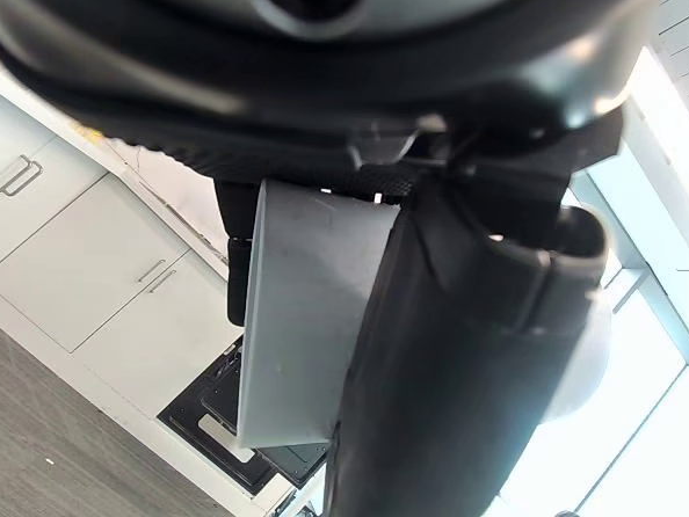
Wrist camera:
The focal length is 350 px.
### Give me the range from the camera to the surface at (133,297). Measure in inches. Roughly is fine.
I'd estimate 57 in.

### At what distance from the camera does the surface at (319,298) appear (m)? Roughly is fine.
Close to 0.09 m.

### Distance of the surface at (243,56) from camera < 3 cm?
No.

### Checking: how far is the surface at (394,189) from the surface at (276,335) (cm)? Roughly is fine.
About 5 cm.

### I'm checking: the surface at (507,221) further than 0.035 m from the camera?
Yes.

